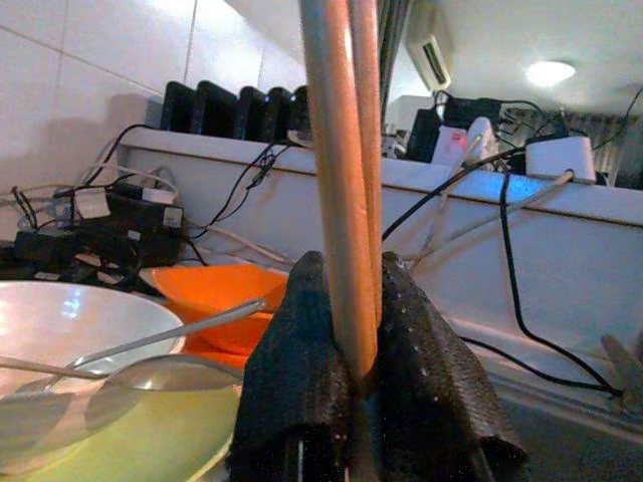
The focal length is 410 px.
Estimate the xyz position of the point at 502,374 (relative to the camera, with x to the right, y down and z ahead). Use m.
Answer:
(0.212, 0.159, 0.463)

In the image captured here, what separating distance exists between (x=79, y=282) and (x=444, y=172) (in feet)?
1.53

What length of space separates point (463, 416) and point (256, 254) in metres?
0.61

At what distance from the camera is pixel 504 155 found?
49.7cm

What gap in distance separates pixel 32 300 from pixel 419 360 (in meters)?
0.28

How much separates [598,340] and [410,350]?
1.635ft

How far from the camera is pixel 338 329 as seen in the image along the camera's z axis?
0.06 metres

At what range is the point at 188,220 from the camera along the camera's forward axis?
72.1 centimetres

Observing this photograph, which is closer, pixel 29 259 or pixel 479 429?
pixel 479 429

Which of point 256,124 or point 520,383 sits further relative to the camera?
point 256,124

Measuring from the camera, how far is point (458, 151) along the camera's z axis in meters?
0.56

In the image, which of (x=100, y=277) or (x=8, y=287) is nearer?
(x=8, y=287)

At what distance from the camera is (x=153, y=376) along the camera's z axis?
196 millimetres

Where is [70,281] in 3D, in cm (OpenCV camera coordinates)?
(-28.8, 5.1, 46.3)

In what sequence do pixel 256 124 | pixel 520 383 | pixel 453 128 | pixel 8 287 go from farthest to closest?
pixel 256 124, pixel 453 128, pixel 520 383, pixel 8 287

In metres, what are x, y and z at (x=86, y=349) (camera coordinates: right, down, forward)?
(-0.150, 0.073, 0.258)

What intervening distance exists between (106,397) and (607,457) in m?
0.45

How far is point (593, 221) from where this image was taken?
17.70 inches

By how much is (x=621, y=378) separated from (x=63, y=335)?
491mm

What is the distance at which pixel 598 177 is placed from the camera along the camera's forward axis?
0.45 meters

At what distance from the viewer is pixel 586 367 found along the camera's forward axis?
1.452 ft

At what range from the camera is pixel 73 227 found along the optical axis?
2.067ft

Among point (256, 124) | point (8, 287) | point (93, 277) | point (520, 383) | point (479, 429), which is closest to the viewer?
point (479, 429)
